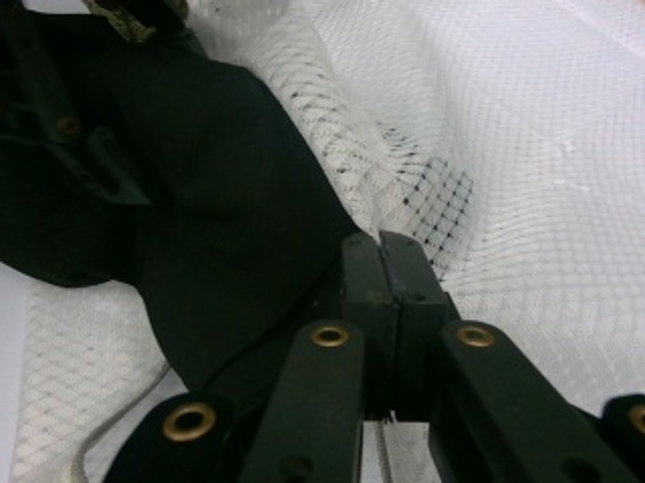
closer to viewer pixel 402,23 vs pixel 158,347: pixel 158,347
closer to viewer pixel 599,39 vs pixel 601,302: pixel 601,302
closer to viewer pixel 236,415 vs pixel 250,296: pixel 236,415
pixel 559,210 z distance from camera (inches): 10
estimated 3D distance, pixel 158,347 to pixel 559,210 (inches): 9
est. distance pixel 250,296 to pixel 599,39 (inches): 13
